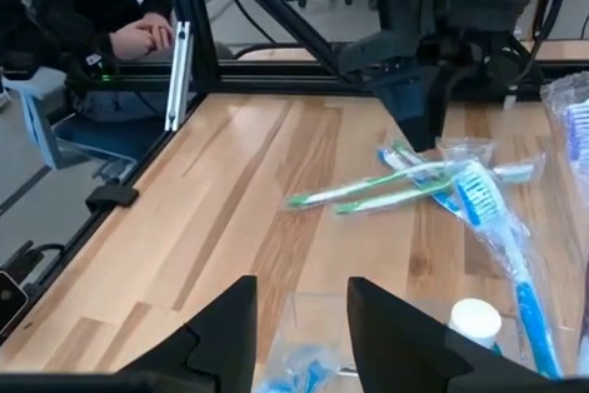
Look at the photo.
If we only count the gripper's forward direction, how far is the small blue white-capped tube at 477,322 from the fingertips (centimetres)? Tell me briefly.

It's 7.0 cm.

If the end effector should aim straight at the small blue white-capped tube at 477,322, what in-plane move is needed (centimetres)? Tell me briefly.

That's 9.3 cm to the right and 5.8 cm down.

The toothbrush at 477,188 - right of the hand or not? True or false?

true

What's the distance to the toothbrush at 477,188 from the camera position (centimetres)? Tell me briefly.

19.1 cm, roughly.

